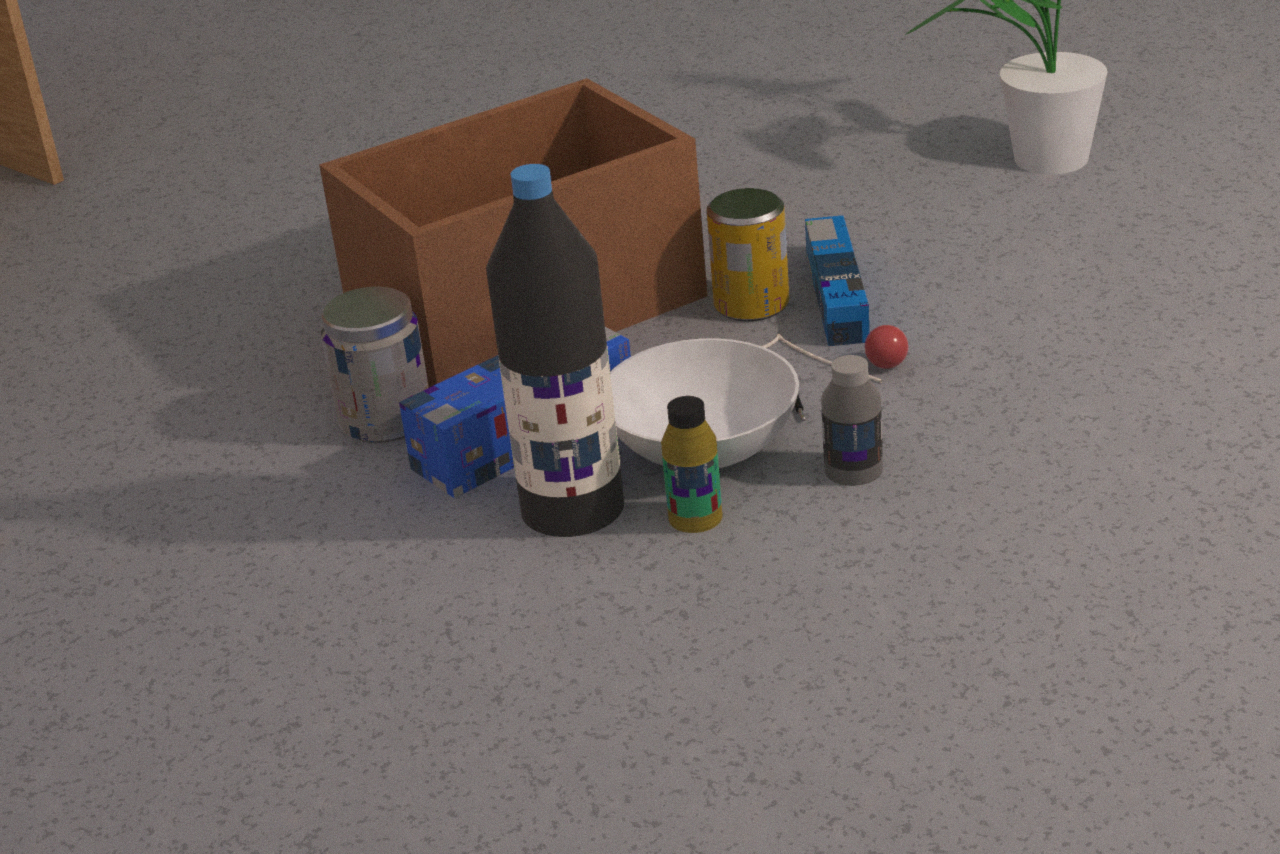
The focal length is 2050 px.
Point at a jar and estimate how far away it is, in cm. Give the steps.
Pixel: (372, 360)
Opposite edges: (361, 288), (391, 440)
Span in the image = sqrt((391 - 361)^2 + (440 - 288)^2) = 155 px
Actual span: about 13.9 cm
Depth = focal length * actual span / span in the image = 2050 * 13.9 / 155 = 183.8 cm
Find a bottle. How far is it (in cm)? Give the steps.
Pixel: (691, 467)
Opposite edges: (684, 396), (697, 532)
Span in the image = sqrt((697 - 684)^2 + (532 - 396)^2) = 137 px
Actual span: about 11.7 cm
Depth = focal length * actual span / span in the image = 2050 * 11.7 / 137 = 175.1 cm
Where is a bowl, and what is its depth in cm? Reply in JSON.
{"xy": [713, 376], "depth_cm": 183.6}
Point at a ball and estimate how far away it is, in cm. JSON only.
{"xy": [886, 346], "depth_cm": 185.0}
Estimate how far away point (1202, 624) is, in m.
1.525
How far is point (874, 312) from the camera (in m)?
1.965
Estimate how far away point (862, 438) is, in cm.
169.5
